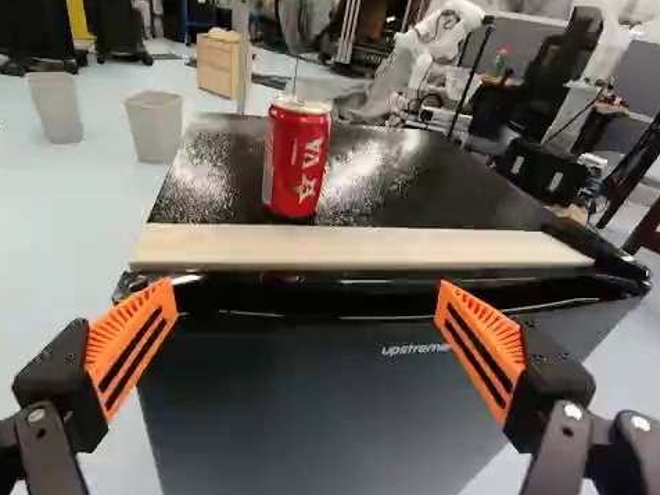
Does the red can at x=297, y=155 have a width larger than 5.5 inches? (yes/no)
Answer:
no
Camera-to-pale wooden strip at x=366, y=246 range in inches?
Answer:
approx. 12.0 inches
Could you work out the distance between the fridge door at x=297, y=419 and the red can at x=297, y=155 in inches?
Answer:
approx. 10.0 inches
